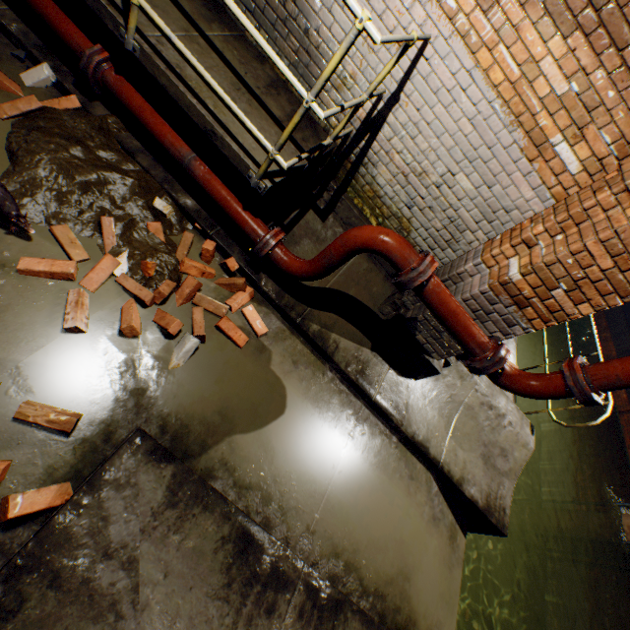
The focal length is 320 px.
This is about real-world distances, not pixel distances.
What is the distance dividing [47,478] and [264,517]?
151cm

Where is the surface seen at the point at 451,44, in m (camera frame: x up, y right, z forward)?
(2.22, 1.12, 2.59)

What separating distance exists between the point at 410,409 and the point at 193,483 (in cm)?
264

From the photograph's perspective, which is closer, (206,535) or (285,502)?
(206,535)

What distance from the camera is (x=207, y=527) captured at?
7.14ft

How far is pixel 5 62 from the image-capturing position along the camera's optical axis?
2688mm

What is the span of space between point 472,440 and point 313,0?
5263 millimetres

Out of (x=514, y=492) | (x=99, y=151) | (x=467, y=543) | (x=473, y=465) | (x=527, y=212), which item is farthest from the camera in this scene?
(x=514, y=492)

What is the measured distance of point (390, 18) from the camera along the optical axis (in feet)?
8.74

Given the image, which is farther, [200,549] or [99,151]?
[99,151]

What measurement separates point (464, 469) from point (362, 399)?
1752 mm

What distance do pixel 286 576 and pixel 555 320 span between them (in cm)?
314

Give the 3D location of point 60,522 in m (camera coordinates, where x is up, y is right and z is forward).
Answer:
(-1.17, -1.44, 1.78)

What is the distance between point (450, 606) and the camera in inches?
142

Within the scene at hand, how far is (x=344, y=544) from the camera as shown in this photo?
2.87 meters

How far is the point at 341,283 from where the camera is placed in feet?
12.6

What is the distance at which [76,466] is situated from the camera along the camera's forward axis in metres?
2.00

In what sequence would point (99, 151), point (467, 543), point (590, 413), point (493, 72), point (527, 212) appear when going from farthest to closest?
point (590, 413), point (467, 543), point (527, 212), point (99, 151), point (493, 72)

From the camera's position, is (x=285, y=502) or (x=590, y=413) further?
(x=590, y=413)

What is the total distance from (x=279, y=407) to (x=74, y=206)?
240 centimetres

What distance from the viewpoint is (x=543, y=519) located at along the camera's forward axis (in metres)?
10.7

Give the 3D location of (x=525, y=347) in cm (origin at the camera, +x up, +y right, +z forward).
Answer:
(-201, 1280, 1919)

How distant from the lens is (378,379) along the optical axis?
375 cm
